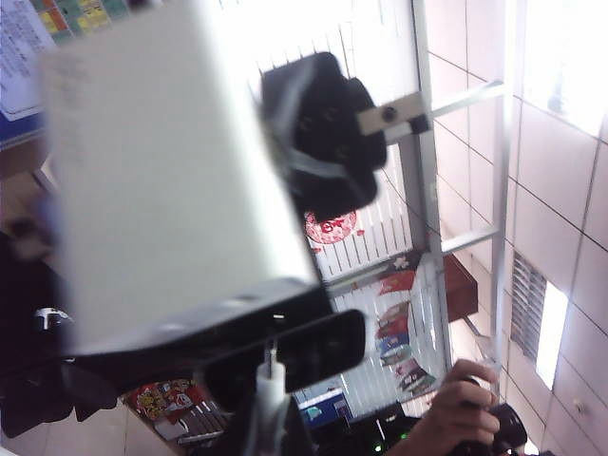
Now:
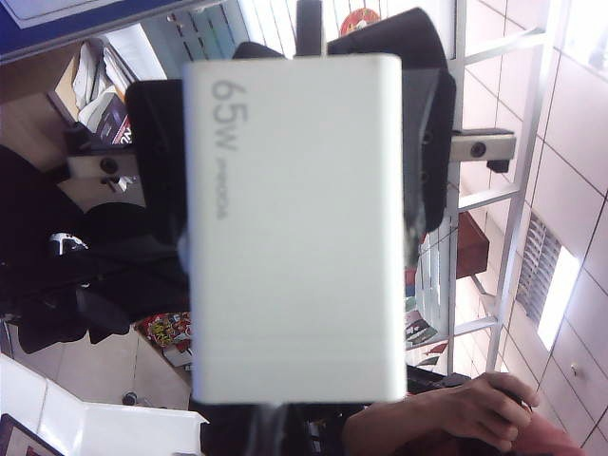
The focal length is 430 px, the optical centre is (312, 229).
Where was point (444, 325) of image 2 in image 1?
[442, 371]
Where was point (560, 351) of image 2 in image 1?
[560, 387]
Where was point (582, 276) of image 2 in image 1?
[571, 310]
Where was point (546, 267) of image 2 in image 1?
[536, 304]
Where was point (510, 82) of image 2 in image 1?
[477, 129]
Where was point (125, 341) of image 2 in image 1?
[114, 416]
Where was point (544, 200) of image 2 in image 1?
[524, 238]
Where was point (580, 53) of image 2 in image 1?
[539, 100]
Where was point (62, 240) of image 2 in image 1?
[47, 315]
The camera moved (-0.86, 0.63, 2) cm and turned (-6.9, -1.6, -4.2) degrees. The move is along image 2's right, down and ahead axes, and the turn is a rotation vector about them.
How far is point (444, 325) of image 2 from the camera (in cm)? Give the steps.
In image 1: (442, 371)
Lens distortion: small
Without the rotation = (442, 371) rotated by (6.9, 1.6, 4.2) degrees = (442, 326)
Shift in x = 442 - 444 = -2 px, too small to triangulate
Depth ≈ 302.3 cm
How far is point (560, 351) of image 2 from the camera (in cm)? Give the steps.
In image 1: (560, 387)
Lens distortion: small
Without the rotation = (560, 387) rotated by (6.9, 1.6, 4.2) degrees = (556, 350)
Shift in x = 556 - 560 = -4 px, too small to triangulate
Depth ≈ 300.9 cm
